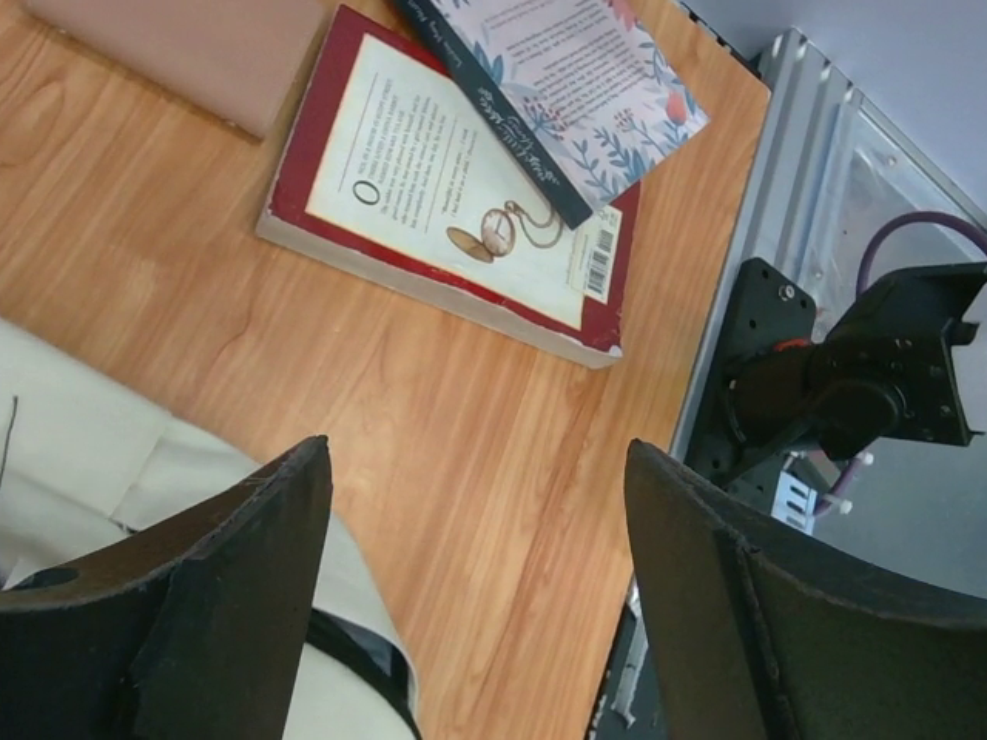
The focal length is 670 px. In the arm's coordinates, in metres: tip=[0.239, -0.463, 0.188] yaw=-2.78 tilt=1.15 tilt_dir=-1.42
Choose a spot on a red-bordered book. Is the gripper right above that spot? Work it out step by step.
Red-bordered book: pixel (449, 201)
Where the gripper would land: (314, 488)
Gap right in the image ≈ 0.056 m
Gap up in the image ≈ 0.146 m
Image right, in the arm's axes = (cos(yaw), sin(yaw)) = (cos(-2.78), sin(-2.78)) = (-0.935, -0.354)
Image up, in the arm's axes = (-sin(yaw), cos(yaw)) = (0.354, -0.935)
Move = gap right × image right + gap up × image up = 0.056 × (-0.935, -0.354) + 0.146 × (0.354, -0.935) = (-0.001, -0.156) m
Goal = tip + move = (0.239, -0.463) + (-0.001, -0.156) = (0.238, -0.619) m
Length of the move = √((-0.001)² + (-0.156)²) = 0.156 m
Lined up (within 0.02 m)? 0.156 ≥ 0.02, so no
